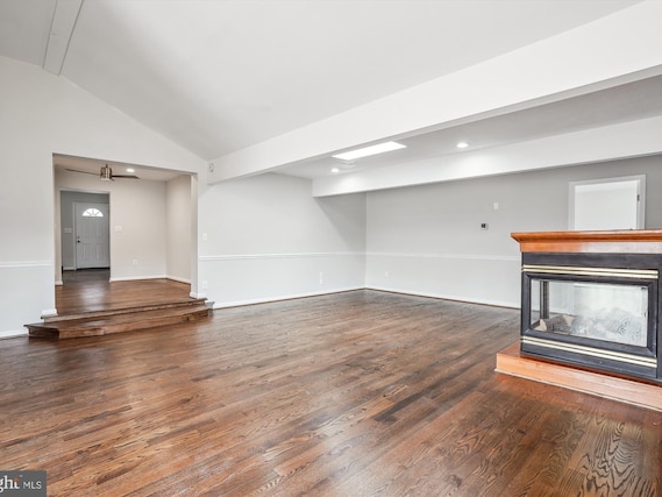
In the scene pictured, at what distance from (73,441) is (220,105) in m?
3.39

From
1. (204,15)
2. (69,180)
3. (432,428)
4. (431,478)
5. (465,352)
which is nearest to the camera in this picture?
(431,478)

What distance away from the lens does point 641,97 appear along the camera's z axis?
3176mm

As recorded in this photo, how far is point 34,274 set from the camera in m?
4.44

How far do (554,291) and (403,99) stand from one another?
2.09m

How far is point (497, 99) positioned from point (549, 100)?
33 centimetres

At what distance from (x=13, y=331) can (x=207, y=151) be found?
10.8 ft

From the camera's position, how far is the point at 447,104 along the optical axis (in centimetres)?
279

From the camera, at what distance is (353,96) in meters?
3.32

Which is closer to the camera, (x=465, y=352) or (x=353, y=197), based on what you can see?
(x=465, y=352)

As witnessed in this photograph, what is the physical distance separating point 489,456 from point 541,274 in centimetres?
174

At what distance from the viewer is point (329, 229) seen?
25.6 ft

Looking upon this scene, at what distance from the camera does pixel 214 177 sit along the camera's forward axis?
5.70 m

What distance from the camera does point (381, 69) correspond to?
290cm

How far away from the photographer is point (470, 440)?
204 centimetres

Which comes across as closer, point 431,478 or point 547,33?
point 431,478

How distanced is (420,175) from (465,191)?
134 centimetres

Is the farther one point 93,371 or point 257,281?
point 257,281

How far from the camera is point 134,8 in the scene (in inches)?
119

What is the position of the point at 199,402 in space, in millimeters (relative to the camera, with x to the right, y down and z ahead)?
(-927, 1086, 2556)

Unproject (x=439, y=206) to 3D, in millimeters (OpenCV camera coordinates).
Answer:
(2111, -816, 6936)

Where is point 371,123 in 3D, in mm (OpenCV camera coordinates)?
(383, -1164, 3346)

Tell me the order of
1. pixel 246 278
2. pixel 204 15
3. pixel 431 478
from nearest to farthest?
pixel 431 478, pixel 204 15, pixel 246 278
